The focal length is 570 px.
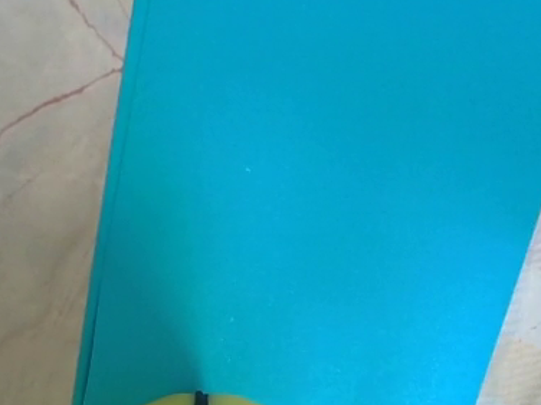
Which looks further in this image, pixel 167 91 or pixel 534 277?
pixel 534 277

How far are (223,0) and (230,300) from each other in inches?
1.75

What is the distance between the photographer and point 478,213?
11.4 centimetres

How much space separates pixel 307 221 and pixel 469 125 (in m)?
0.037

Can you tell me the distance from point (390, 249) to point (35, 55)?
0.237ft

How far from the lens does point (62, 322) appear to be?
0.220 feet

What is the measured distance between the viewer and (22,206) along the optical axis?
0.058m

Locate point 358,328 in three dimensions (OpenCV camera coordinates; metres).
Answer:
(0.016, 0.023, 0.107)

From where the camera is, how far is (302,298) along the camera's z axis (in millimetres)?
98

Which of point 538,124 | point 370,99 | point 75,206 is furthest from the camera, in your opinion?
point 538,124

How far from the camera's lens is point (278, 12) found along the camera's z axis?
0.079 metres

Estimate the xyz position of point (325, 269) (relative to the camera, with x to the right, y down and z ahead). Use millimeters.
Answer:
(9, 12, 99)

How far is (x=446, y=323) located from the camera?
118 millimetres

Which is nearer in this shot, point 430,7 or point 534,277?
point 430,7

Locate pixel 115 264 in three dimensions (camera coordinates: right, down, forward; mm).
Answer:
(-20, 8, 71)

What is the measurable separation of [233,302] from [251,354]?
1.2cm

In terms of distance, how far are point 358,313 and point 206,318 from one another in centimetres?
3.3

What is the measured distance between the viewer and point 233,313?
0.090m

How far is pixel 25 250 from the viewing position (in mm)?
60

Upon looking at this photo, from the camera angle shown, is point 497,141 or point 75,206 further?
point 497,141

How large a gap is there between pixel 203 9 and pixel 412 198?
0.177 ft

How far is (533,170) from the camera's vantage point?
119 millimetres

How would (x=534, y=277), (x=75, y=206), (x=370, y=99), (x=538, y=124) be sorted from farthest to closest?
1. (x=534, y=277)
2. (x=538, y=124)
3. (x=370, y=99)
4. (x=75, y=206)
